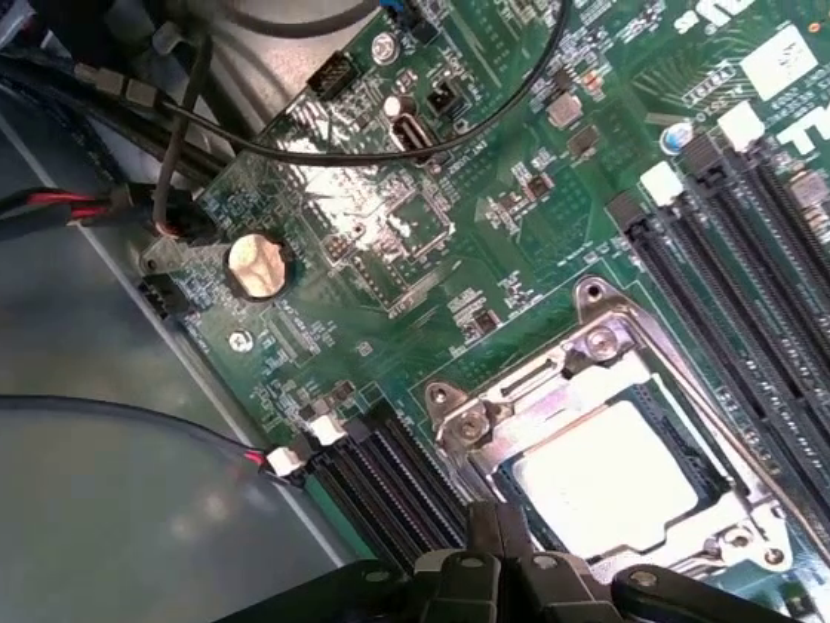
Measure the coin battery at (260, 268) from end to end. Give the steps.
Actual size ≈ 2.1 cm
Edge pixels: (244, 236), (274, 296)
Size in the image = √((274 − 244)² + (296 − 236)²) = 67 px
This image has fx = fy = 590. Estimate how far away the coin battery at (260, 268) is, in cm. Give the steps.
Depth = focal length × actual size ÷ size in the image = 590 × 2.1 ÷ 67 = 18.5 cm
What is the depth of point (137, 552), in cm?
14.9
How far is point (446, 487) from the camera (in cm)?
19.2
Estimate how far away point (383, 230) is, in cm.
17.6
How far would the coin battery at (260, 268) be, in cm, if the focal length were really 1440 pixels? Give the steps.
Depth = focal length × actual size ÷ size in the image = 1440 × 2.1 ÷ 67 = 45.1 cm
